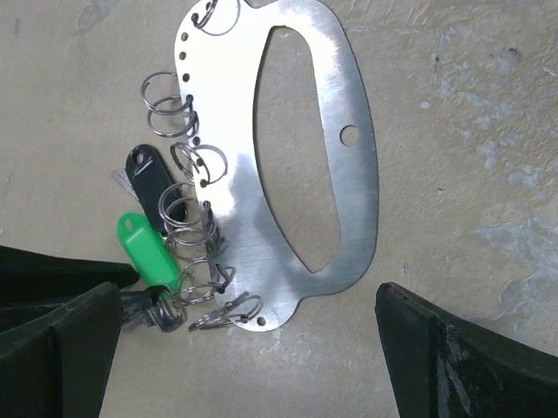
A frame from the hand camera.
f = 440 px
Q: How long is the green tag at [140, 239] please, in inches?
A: close to 1.9 in
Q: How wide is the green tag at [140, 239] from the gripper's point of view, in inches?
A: Maybe 0.7 in.
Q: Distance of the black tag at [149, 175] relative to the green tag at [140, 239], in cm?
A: It comes to 3.2 cm.
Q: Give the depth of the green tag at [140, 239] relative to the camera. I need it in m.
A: 0.216 m.
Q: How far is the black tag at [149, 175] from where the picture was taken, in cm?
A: Looks like 21.7 cm.
